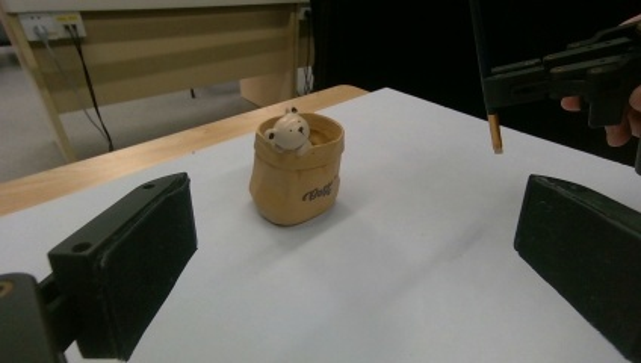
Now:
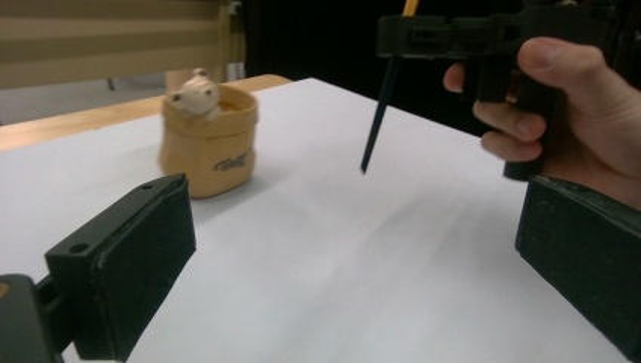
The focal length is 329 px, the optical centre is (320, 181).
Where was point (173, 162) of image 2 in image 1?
[264, 192]
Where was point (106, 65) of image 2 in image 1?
[190, 77]
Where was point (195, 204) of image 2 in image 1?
[282, 231]
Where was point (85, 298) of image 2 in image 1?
on the gripper
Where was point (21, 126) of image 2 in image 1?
[133, 150]
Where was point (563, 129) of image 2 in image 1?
out of view
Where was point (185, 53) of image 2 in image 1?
[258, 61]
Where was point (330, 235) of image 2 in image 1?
[418, 268]
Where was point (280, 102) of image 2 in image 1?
[357, 116]
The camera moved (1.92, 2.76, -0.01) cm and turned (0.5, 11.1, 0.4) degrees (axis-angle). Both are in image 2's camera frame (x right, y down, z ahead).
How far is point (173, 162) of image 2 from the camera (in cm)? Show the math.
In image 1: (264, 192)
Lens distortion: small
Without the rotation = (264, 192) rotated by (-0.5, -11.1, -0.4) degrees = (195, 196)
Shift in y = 196 − 162 = 34 px
Pixels from centre = 196 − 181 = 15 px
Depth = (focal length × move down − pixels from centre × move ahead) / shift = (329 × 2.76 − 15 × (-0.01)) / 34 = (908.04 − (-0.15)) / 34 = 908.19 / 34 = 26.7 cm
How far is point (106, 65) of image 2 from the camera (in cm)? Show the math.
In image 1: (190, 77)
Lens distortion: small
Without the rotation = (190, 77) rotated by (-0.5, -11.1, -0.4) degrees = (109, 71)
Shift in y = 71 − 65 = 6 px, too small to triangulate
Estimated depth ≈ 140.7 cm
